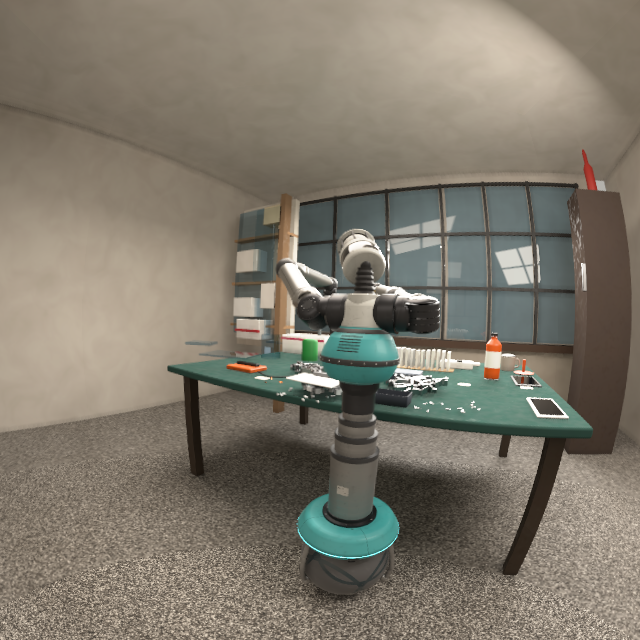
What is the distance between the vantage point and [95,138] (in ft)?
6.813

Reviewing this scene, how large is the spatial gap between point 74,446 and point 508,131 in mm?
4656

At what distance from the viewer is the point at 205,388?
12.067ft

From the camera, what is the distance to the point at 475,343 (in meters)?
3.046

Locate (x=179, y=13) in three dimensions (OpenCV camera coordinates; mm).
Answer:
(-853, -1861, 1008)

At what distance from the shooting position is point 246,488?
64.76 inches

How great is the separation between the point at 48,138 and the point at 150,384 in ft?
9.262

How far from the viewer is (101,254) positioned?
2.390 m

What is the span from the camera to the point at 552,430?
73.7 cm

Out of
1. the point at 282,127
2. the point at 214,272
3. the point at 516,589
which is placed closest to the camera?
the point at 516,589

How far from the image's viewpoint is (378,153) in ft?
9.664

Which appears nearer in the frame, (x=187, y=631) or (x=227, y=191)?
(x=187, y=631)

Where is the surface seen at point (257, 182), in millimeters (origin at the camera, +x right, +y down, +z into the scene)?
(-861, -1894, 3820)

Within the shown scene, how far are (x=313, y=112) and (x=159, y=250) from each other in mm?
2173

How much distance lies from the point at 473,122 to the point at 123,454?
402.7 cm

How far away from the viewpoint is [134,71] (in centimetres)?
143.2

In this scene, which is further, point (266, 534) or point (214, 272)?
point (214, 272)

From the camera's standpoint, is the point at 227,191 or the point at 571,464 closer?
the point at 571,464

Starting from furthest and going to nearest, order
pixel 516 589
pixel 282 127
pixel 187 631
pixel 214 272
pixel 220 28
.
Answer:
pixel 214 272 > pixel 282 127 > pixel 220 28 > pixel 516 589 > pixel 187 631

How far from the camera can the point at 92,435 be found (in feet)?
6.411

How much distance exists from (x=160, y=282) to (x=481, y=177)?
3.957 metres

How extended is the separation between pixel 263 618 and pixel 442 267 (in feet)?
11.381

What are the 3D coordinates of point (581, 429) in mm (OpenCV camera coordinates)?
(857, 359, 684)
